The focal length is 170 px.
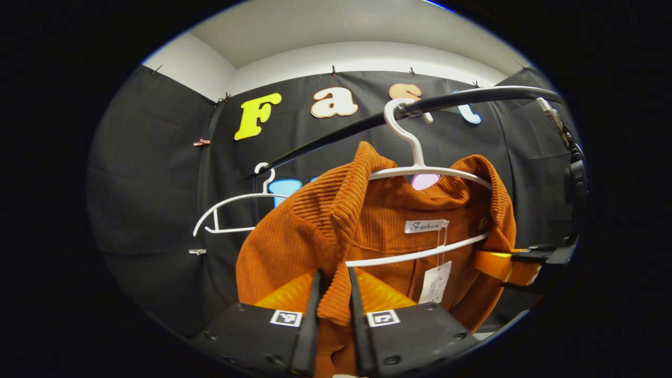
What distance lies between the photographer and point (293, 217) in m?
0.13

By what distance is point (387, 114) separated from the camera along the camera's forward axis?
0.479ft

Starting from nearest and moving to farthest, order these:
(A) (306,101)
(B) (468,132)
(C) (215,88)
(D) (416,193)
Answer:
(D) (416,193) < (B) (468,132) < (A) (306,101) < (C) (215,88)

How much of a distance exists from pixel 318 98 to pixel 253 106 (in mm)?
423

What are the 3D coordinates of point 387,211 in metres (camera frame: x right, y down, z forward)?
(0.051, 0.021, 0.158)

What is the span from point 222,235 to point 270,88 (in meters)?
1.05

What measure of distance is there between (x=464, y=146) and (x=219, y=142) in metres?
1.35

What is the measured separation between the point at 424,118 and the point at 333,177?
0.12 m

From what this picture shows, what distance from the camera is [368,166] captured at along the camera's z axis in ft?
0.42

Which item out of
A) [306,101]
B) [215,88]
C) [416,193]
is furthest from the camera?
[215,88]

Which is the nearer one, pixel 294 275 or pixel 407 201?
pixel 294 275

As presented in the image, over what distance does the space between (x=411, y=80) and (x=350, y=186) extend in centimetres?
104.7

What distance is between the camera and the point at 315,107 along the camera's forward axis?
2.518 ft

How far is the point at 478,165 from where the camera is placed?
0.461 ft

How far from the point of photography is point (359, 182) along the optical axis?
117 millimetres

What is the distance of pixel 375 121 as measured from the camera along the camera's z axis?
179 millimetres

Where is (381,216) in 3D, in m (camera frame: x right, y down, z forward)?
(0.045, 0.027, 0.158)

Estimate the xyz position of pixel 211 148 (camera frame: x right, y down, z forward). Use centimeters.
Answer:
(-78.8, -31.2, 81.8)

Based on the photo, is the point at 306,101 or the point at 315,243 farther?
the point at 306,101

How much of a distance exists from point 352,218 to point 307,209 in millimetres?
41

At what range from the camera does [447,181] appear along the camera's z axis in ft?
0.53

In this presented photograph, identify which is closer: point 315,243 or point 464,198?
point 315,243

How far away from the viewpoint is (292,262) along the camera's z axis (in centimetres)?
12.9
